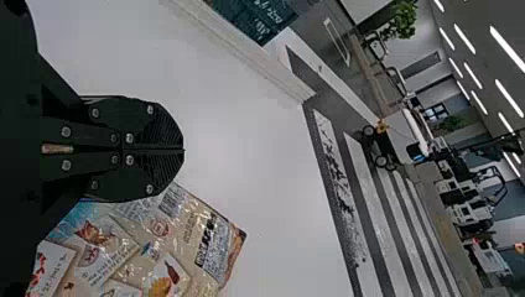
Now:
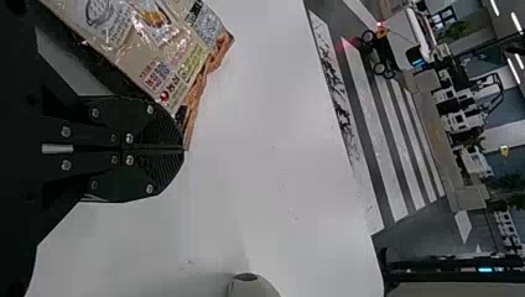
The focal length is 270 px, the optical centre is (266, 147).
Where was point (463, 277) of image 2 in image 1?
out of view
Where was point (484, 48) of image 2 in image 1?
[481, 145]
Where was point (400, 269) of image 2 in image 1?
out of view
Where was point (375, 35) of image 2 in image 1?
[376, 130]
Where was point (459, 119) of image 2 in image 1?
[466, 211]
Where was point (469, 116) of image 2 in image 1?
[476, 209]
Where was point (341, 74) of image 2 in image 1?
[344, 168]
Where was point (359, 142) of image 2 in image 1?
[364, 238]
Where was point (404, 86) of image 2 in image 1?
[406, 176]
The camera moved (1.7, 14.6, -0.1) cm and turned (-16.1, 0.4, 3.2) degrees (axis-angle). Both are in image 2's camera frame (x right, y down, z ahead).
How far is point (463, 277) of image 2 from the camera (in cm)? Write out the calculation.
Match in image 1: out of view, so can't triangulate
Depth ≈ 166.5 cm
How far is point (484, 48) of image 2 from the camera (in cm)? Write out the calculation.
Match in image 1: (481, 145)
Lens distortion: small
Corrected for the turn = (481, 145) rotated by (16.1, -0.4, -3.2) degrees = (486, 54)
Disparity in y = 54 - 48 = 6 px, too small to triangulate
Depth ≈ 510.4 cm
